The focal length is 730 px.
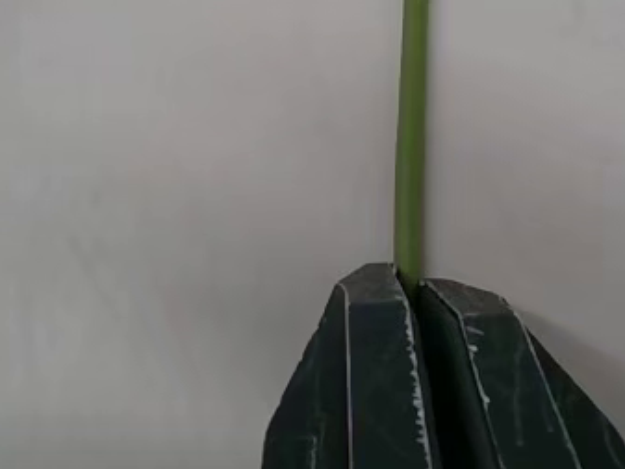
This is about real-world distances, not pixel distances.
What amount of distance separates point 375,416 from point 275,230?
5.0 centimetres

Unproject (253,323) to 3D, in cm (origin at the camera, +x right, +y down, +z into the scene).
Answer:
(-0.8, 1.3, 10.5)

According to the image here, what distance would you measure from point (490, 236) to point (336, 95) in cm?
3.2

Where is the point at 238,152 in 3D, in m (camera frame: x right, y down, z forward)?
(-0.011, -0.012, 0.113)

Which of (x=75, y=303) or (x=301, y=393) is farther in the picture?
(x=75, y=303)

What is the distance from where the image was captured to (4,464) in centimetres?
10.1

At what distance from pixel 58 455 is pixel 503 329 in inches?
2.55

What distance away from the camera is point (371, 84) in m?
0.114

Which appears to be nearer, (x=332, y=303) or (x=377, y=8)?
(x=332, y=303)

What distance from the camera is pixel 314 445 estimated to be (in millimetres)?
62

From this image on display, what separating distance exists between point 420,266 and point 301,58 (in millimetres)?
38

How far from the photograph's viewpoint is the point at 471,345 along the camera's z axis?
0.227ft

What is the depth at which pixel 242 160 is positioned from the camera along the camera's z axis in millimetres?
112

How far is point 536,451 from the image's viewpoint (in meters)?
0.059

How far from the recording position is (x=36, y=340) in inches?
4.22

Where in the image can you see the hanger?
(412,30)

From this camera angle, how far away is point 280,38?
0.117 metres
